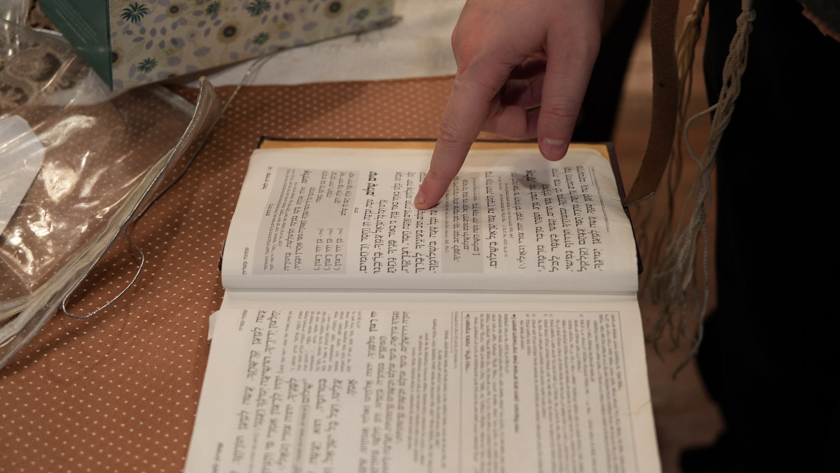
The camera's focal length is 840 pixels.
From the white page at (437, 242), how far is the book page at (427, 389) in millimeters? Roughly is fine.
81

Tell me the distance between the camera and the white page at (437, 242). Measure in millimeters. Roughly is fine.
444

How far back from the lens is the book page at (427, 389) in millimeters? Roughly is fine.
402

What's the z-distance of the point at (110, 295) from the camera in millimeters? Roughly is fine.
459

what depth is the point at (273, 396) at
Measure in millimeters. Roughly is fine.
400

